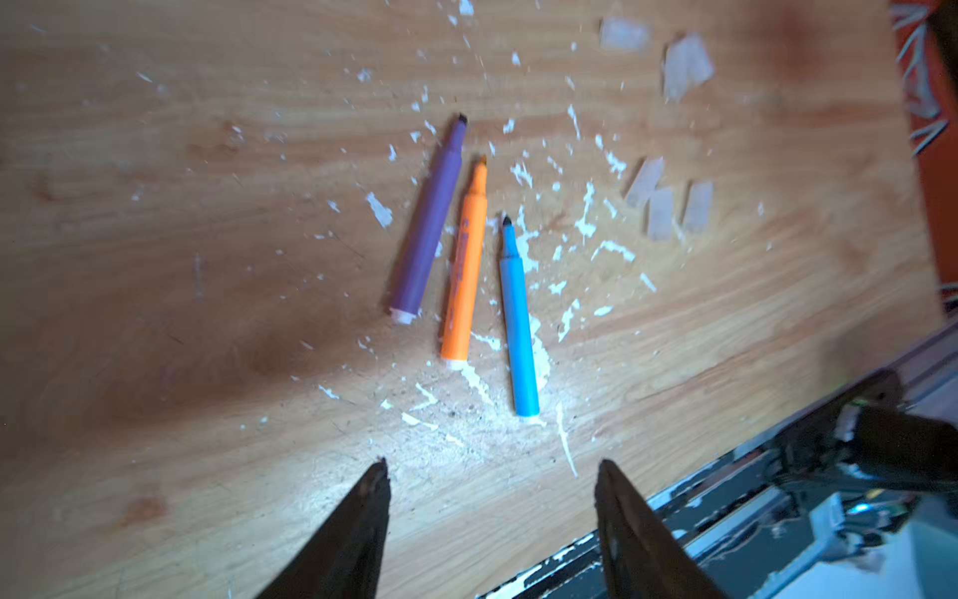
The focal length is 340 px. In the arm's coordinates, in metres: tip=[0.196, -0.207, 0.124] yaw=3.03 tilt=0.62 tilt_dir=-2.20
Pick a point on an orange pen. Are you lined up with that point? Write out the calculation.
Orange pen: at (457, 331)
Where the gripper would land, going straight down: (419, 392)
Error right in the image ≈ 0.020 m
Error up in the image ≈ 0.034 m
Image right, in the arm's axes = (cos(yaw), sin(yaw)) = (cos(3.03), sin(3.03)) = (-0.994, 0.111)
Image up, in the arm's axes = (-sin(yaw), cos(yaw)) = (-0.111, -0.994)
Move = error right × image right + error up × image up = 0.020 × (-0.994, 0.111) + 0.034 × (-0.111, -0.994) = (-0.024, -0.032) m
New position = tip + move = (0.196, -0.207) + (-0.024, -0.032) = (0.172, -0.239) m
Distance to move = √((-0.024)² + (-0.032)²) = 0.040 m
Lined up (within 0.02 m)? 0.040 ≥ 0.02, so no
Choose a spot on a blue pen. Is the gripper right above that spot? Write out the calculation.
Blue pen: at (510, 265)
Where the gripper would land, going straight down: (419, 392)
Error right in the image ≈ 0.055 m
Error up in the image ≈ 0.073 m
Image right, in the arm's axes = (cos(yaw), sin(yaw)) = (cos(3.03), sin(3.03)) = (-0.994, 0.111)
Image up, in the arm's axes = (-sin(yaw), cos(yaw)) = (-0.111, -0.994)
Move = error right × image right + error up × image up = 0.055 × (-0.994, 0.111) + 0.073 × (-0.111, -0.994) = (-0.063, -0.066) m
New position = tip + move = (0.196, -0.207) + (-0.063, -0.066) = (0.133, -0.273) m
Distance to move = √((-0.063)² + (-0.066)²) = 0.091 m
Lined up (within 0.02 m)? 0.091 ≥ 0.02, so no
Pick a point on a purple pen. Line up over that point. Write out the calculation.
Purple pen: at (427, 227)
Where the gripper would land, going straight down: (419, 392)
Error right in the image ≈ 0.002 m
Error up in the image ≈ 0.091 m
Image right, in the arm's axes = (cos(yaw), sin(yaw)) = (cos(3.03), sin(3.03)) = (-0.994, 0.111)
Image up, in the arm's axes = (-sin(yaw), cos(yaw)) = (-0.111, -0.994)
Move = error right × image right + error up × image up = 0.002 × (-0.994, 0.111) + 0.091 × (-0.111, -0.994) = (-0.012, -0.090) m
New position = tip + move = (0.196, -0.207) + (-0.012, -0.090) = (0.184, -0.297) m
Distance to move = √((-0.012)² + (-0.090)²) = 0.091 m
Lined up to begin with (within 0.02 m)? 0.091 ≥ 0.02, so no
